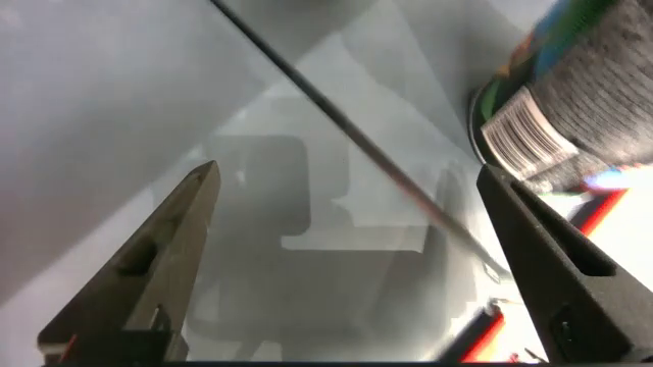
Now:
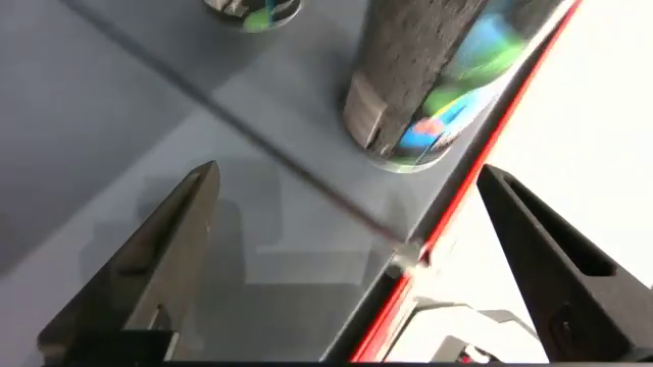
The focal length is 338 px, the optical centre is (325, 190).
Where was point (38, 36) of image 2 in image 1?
out of view
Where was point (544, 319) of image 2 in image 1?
on the gripper
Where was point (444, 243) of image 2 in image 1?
hidden
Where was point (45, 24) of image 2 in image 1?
out of view
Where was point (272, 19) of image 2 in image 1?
out of view
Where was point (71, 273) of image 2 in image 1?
hidden
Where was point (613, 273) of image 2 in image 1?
on the gripper
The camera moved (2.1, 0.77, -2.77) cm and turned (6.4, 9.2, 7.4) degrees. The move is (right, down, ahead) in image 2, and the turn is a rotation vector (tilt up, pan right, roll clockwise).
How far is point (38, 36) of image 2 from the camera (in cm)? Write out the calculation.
In image 1: out of view, so can't triangulate
Estimated depth ~ 19.8 cm
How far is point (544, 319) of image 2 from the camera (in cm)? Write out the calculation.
In image 1: it moves with the camera, so can't triangulate
Estimated depth ~ 9.0 cm
